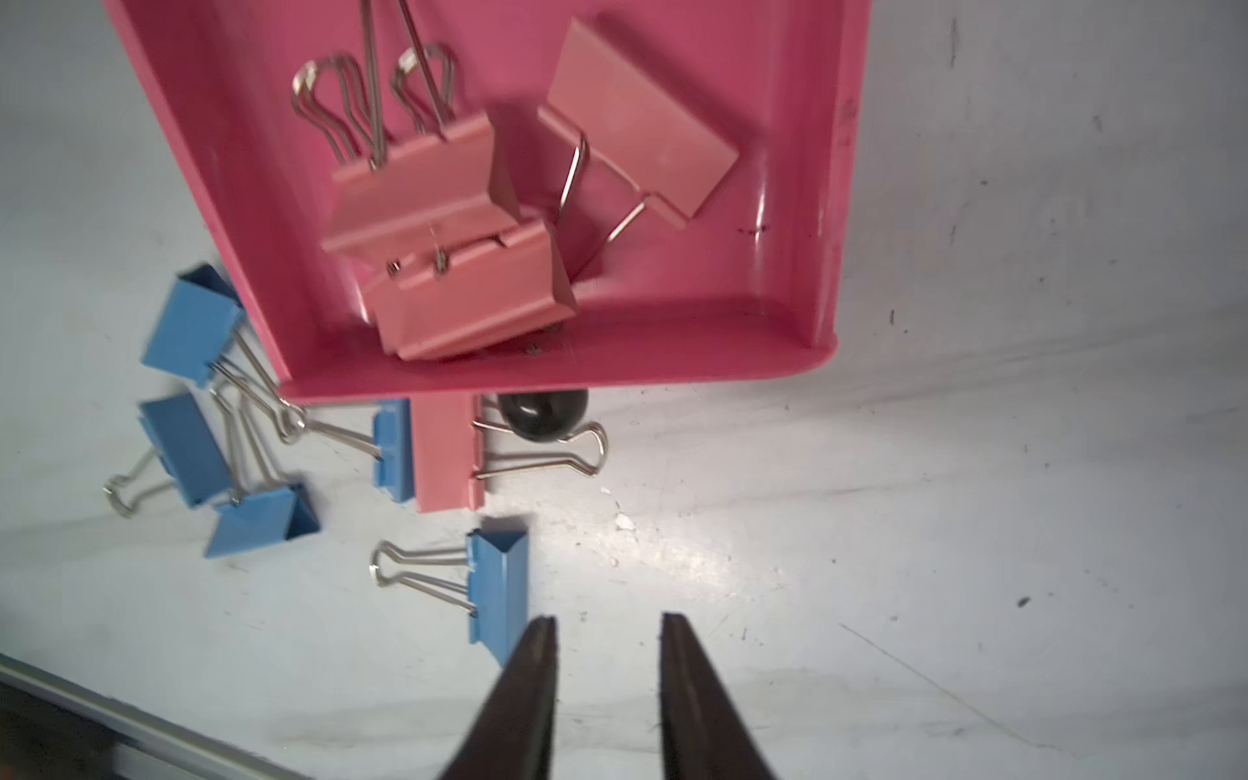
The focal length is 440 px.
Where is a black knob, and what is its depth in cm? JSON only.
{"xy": [543, 415], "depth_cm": 14.7}
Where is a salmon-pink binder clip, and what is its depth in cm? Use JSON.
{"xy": [491, 290], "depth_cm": 13.1}
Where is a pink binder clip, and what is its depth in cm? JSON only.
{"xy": [426, 196], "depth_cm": 12.4}
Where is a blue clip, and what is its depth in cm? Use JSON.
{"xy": [201, 315], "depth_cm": 19.6}
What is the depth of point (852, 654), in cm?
18.2
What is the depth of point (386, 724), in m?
0.23
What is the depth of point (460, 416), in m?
0.19
